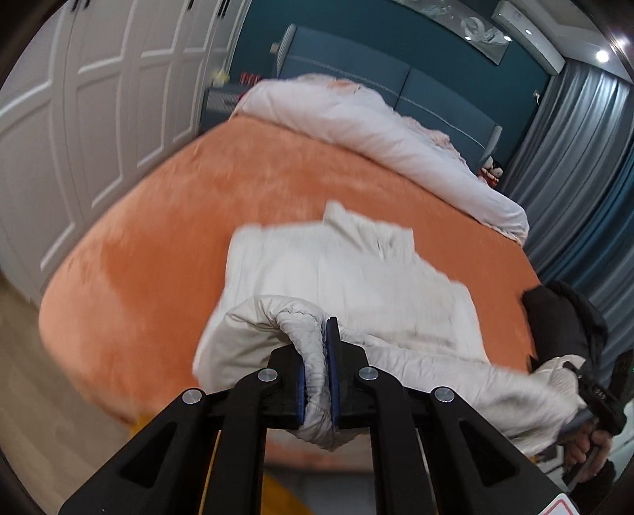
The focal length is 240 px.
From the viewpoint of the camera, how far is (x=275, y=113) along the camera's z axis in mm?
896

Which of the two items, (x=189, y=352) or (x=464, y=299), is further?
(x=464, y=299)

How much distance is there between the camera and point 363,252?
0.479 m

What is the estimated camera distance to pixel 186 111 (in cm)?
123.8

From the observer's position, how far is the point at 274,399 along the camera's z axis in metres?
0.071

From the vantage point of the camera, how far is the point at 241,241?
0.390 meters

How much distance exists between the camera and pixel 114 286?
285 millimetres

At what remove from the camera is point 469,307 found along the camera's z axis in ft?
1.519

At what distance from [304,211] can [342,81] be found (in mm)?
1296

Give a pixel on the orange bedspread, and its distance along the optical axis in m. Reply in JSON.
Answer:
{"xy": [178, 221], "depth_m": 0.418}

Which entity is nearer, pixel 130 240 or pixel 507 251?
pixel 130 240

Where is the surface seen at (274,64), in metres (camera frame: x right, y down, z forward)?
(-0.327, -1.472, 1.313)

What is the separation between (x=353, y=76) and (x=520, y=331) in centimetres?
178.8

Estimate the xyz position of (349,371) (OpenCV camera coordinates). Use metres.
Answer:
(0.011, 0.038, 0.083)

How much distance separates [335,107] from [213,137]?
1.718 ft

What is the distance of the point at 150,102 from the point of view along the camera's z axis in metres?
0.839

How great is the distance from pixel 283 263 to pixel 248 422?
0.327 meters

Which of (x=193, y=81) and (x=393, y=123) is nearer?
(x=393, y=123)

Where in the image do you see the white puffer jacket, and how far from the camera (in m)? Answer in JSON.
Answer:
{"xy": [357, 284], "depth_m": 0.398}
